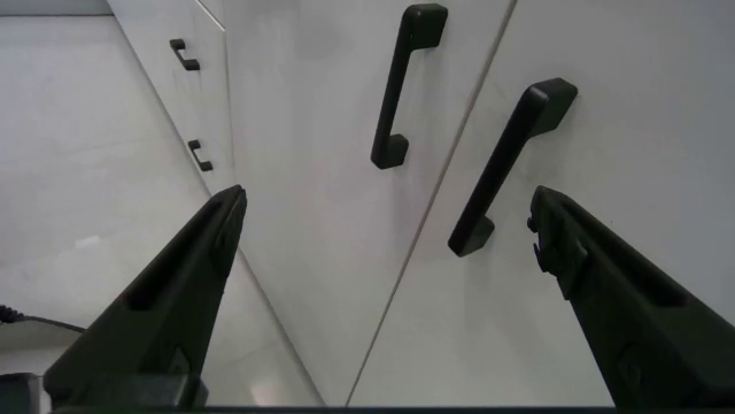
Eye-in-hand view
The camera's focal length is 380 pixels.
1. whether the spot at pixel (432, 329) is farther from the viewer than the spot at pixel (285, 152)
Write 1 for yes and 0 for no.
0
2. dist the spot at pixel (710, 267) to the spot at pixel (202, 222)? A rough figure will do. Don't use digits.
One hundred sixty-four millimetres.
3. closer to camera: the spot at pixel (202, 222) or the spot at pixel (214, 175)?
The spot at pixel (202, 222).
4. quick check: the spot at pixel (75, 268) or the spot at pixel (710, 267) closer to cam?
The spot at pixel (710, 267).
